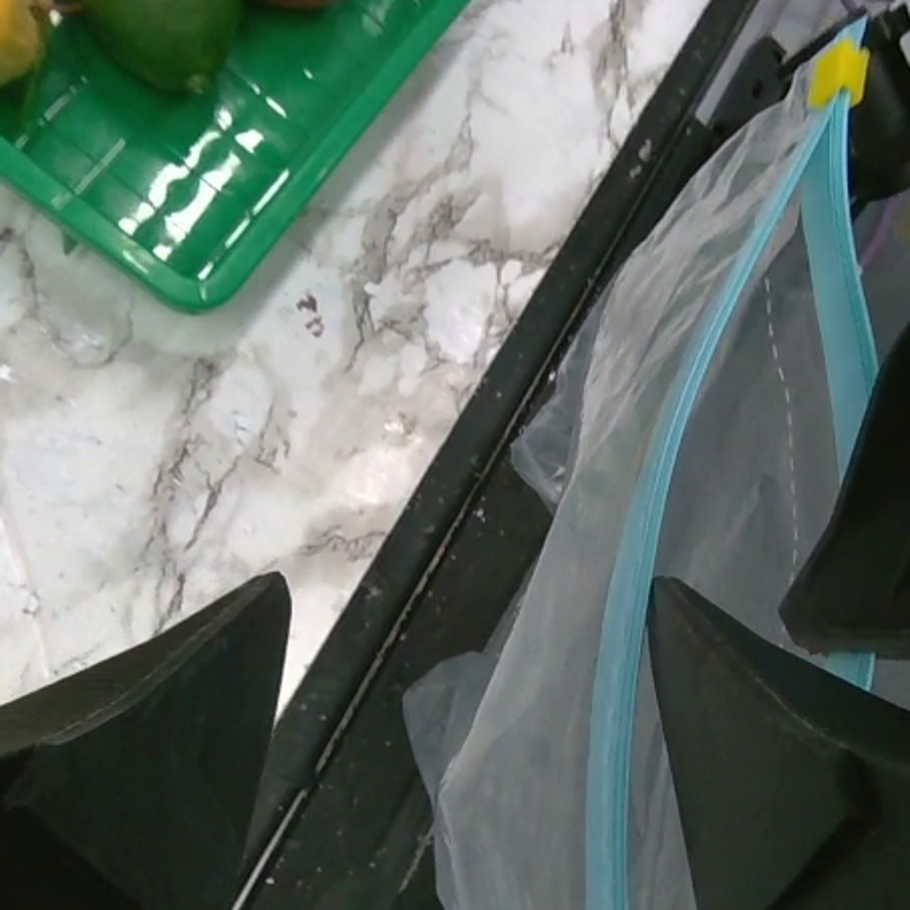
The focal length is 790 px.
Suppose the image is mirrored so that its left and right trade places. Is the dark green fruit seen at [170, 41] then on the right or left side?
right
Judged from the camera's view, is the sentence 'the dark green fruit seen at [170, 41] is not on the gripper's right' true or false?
true
